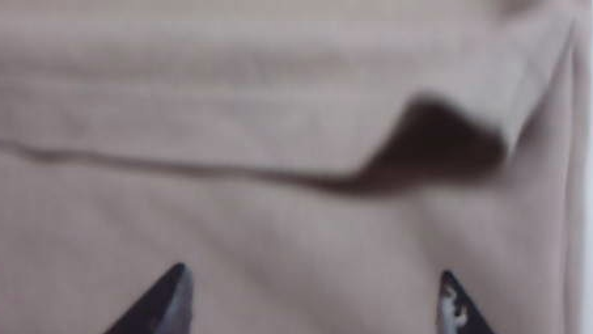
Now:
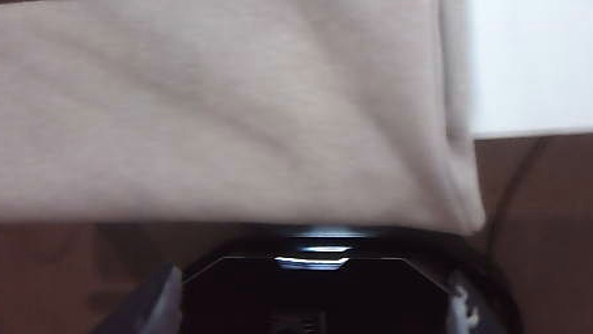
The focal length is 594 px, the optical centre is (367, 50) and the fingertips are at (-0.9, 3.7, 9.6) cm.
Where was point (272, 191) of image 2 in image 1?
out of view
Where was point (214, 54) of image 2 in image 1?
[328, 266]
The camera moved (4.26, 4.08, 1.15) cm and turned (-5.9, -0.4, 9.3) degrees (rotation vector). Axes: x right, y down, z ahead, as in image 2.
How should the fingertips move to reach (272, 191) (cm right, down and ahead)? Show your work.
Same point in image 1: out of view, so can't triangulate
Depth by eye ≈ 15.4 cm
Right of the camera = (x - centre x) · depth / focal length = (272 - 367) · 15.4 / 594 = -2.5 cm
Down from the camera = (y - centre y) · depth / focal length = (191 - 50) · 15.4 / 594 = 3.7 cm
From the fingertips = (right, down, depth) - fingertips = (-2.5, 3.7, 15.4) - (-0.9, 3.7, 9.6) = (-1.6, 0.0, 5.8) cm
Between the fingers? no
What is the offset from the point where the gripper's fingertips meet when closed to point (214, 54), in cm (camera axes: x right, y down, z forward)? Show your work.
Same point in image 1: (328, 266)
Lens distortion: small
With the camera's turn undone = (328, 266) rotated by (5.9, 0.4, -9.3) degrees = (363, 202)
Parallax in x = 363 - 214 = 149 px
Pixels from centre = 363 - 367 = -4 px
Depth = (focal length · move right - pixels from centre · move ahead) / parallax = (594 · 4.26 - (-4) · 1.15) / 149 = (2530.44 - (-4.6)) / 149 = 2535.04 / 149 = 17.0 cm
Right of the camera = (x - centre x) · depth / focal length = (214 - 367) · 17.0 / 594 = -4.4 cm
Down from the camera = (y - centre y) · depth / focal length = (54 - 50) · 17.0 / 594 = 0.1 cm
From the fingertips = (right, down, depth) - fingertips = (-4.4, 0.1, 17.0) - (-0.9, 3.7, 9.6) = (-3.5, -3.6, 7.4) cm
Between the fingers? no
